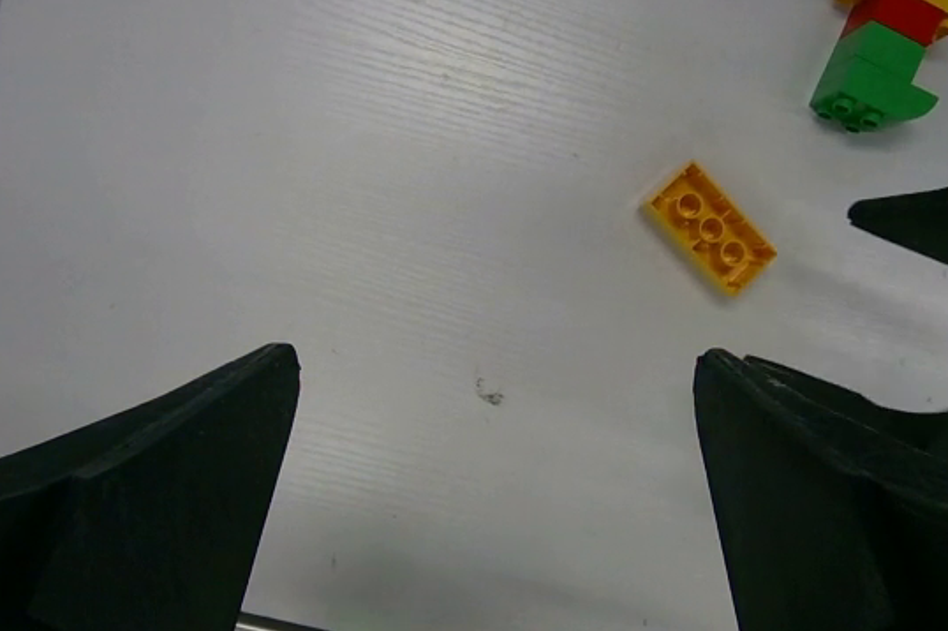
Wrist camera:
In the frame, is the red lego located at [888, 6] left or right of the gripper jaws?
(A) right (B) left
A
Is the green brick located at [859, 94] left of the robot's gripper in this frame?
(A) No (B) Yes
A
